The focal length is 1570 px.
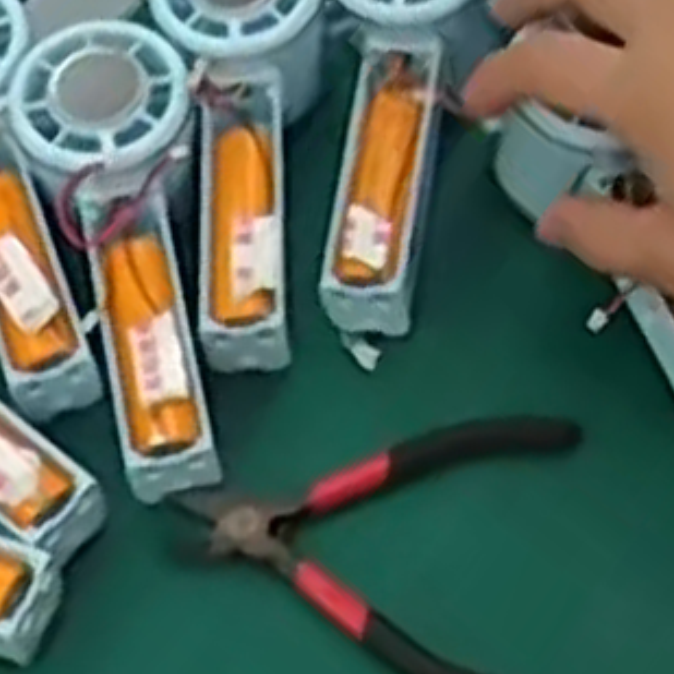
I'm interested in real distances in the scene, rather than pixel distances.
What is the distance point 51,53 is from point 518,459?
19.8cm

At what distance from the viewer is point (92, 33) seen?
512 mm

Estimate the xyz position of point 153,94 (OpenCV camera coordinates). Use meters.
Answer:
(-0.059, -0.078, 0.503)

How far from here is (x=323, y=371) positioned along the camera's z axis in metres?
0.511

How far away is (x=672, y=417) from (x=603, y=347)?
0.031m

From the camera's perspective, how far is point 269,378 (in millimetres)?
508

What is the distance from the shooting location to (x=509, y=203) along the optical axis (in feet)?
1.716

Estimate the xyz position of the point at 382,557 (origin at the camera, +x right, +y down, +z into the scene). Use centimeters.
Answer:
(1.4, 6.4, 46.7)

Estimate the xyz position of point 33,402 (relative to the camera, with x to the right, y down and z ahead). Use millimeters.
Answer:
(-94, 20, 499)

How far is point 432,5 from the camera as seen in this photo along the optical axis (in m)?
0.510

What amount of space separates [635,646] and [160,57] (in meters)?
0.236

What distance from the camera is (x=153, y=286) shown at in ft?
1.614

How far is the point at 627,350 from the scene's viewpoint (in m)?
0.492

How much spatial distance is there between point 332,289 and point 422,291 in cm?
3.6

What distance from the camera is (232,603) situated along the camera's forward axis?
468 millimetres

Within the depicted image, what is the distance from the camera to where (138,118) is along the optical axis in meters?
0.499

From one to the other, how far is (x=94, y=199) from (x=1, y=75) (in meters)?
0.052

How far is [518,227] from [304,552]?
0.430 ft
